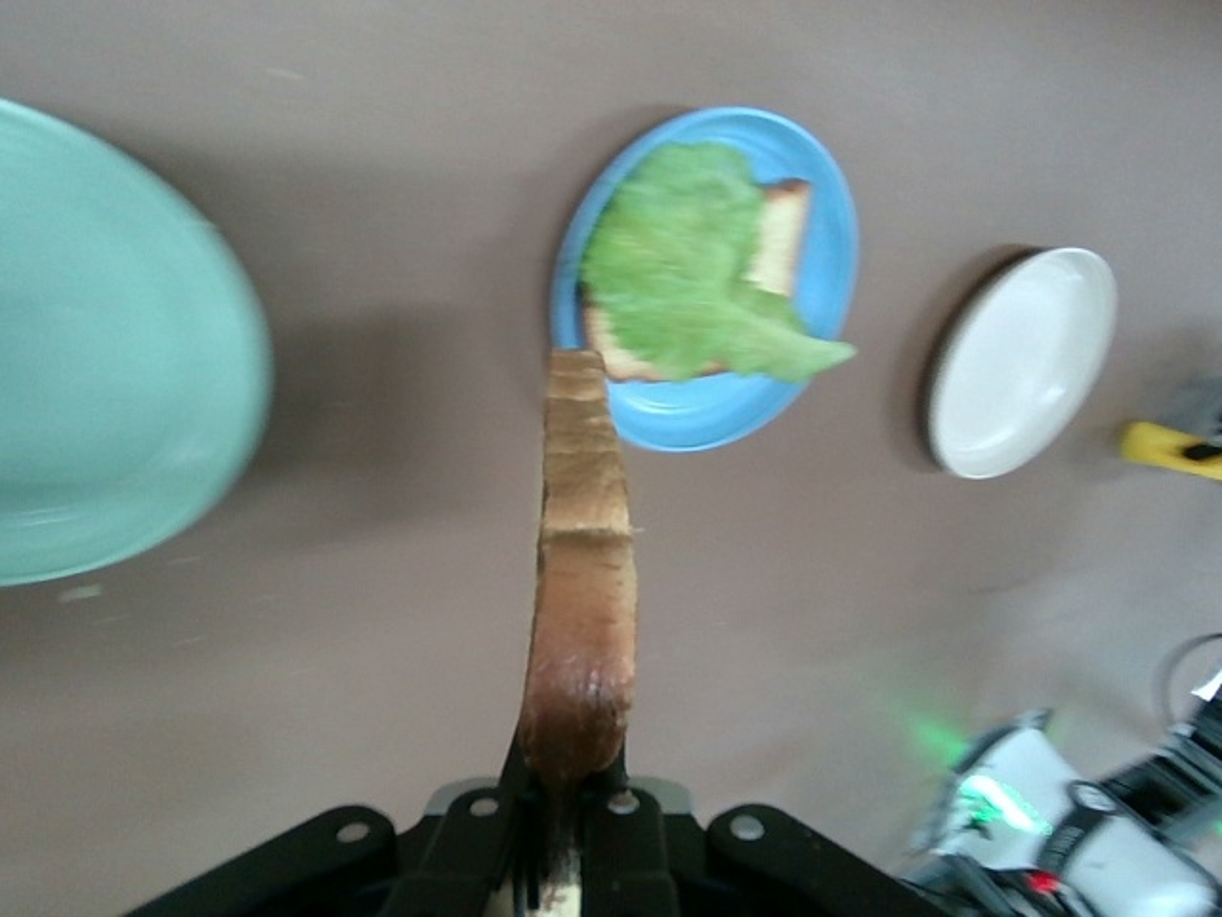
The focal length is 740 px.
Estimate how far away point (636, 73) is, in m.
0.38
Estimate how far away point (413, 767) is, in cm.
52.1
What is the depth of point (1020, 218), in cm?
55.1
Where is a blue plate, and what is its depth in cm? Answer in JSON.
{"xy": [825, 287], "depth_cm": 47.3}
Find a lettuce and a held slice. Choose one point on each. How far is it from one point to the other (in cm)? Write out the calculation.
Lettuce: at (688, 268), depth ≈ 38.7 cm
Held slice: at (577, 575), depth ≈ 13.5 cm
Difference in the image plane ≈ 13.1 cm
Depth difference = 38.7 − 13.5 = 25.2 cm
Straight-line distance = √(difference in the image plane² + depth difference²) = √(13.1² + 25.2²) = 28.4 cm
